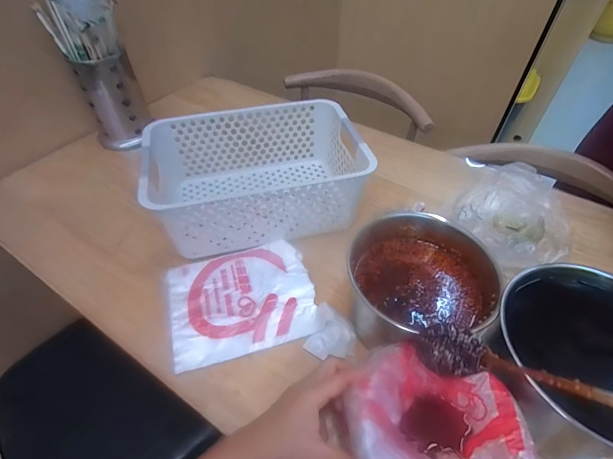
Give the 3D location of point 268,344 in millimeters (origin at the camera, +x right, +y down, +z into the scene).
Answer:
(-45, 136, 407)

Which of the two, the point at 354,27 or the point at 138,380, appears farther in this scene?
the point at 354,27

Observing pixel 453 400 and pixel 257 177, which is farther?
pixel 257 177

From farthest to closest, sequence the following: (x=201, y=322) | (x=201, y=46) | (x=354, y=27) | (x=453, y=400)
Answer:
(x=354, y=27)
(x=201, y=46)
(x=201, y=322)
(x=453, y=400)

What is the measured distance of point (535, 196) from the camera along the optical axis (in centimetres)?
53.3

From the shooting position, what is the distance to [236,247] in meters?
0.49

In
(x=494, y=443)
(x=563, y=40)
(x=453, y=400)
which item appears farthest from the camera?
(x=563, y=40)

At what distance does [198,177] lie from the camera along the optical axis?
0.60 m

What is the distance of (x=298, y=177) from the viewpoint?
614mm

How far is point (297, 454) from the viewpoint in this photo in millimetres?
286

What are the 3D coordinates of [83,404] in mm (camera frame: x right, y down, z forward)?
(-502, 394, 772)

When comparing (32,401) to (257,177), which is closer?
(257,177)

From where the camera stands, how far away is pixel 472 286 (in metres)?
0.40

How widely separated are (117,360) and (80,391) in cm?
9.1

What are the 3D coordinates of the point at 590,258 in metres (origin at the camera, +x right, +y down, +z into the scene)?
(0.411, 0.042, 0.497)

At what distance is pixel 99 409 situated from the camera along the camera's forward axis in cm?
79.9

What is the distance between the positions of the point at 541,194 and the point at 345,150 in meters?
0.31

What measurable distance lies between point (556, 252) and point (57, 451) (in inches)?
40.91

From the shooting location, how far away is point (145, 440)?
2.870 ft

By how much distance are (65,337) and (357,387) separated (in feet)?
2.21

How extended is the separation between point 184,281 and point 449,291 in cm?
33.3

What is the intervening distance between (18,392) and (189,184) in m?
0.54

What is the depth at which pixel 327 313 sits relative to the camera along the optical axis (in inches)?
16.66
